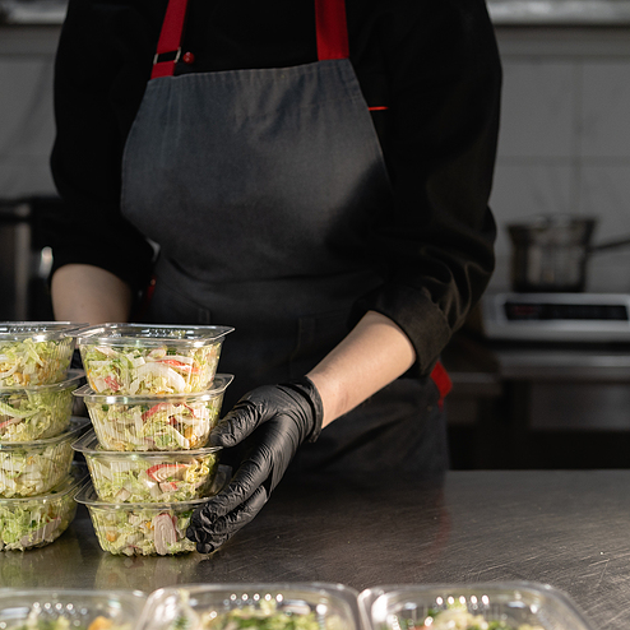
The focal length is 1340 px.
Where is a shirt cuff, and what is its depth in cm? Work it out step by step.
Location: (412, 322)
Edge pixels: (384, 288), (440, 355)
Size in the image = sqrt((440 - 384)^2 + (355 - 288)^2) = 87 px
Physical size ≈ 8.7 cm
Depth = focal length * physical size / size in the image = 1340 * 8.7 / 87 = 134.0 cm
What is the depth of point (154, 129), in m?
1.515
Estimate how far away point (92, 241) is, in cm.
163.6
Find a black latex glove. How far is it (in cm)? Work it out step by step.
Location: (260, 453)
Edge pixels: (199, 551), (304, 378)
Size in the image = sqrt((304 - 199)^2 + (551 - 378)^2) = 202 px
Physical size ≈ 17.2 cm
Depth = focal length * physical size / size in the image = 1340 * 17.2 / 202 = 114.1 cm
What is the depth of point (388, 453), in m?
1.566
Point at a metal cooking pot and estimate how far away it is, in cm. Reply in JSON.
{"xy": [559, 251], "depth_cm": 231.7}
